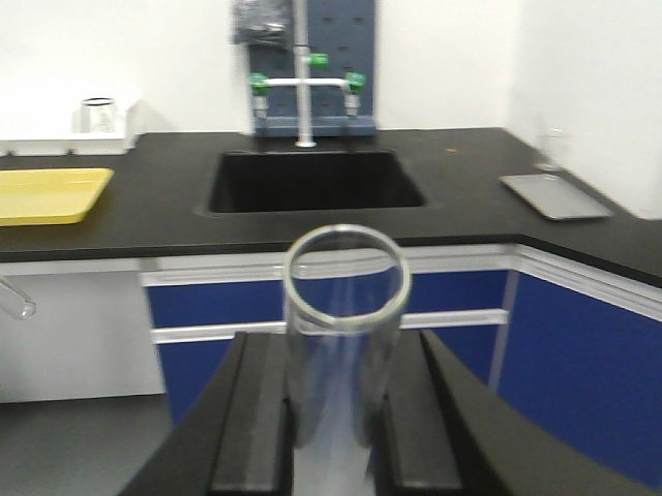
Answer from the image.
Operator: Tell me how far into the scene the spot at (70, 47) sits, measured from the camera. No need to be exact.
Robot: 1.47 m
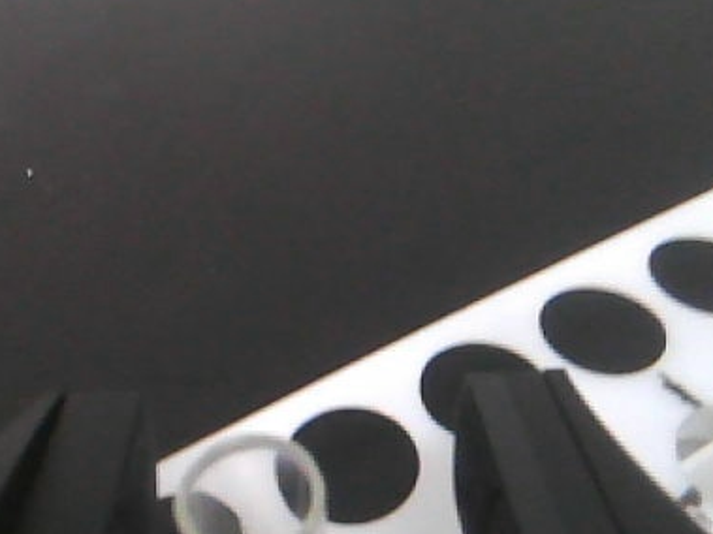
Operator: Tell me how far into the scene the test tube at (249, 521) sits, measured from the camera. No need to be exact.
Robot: 0.10 m
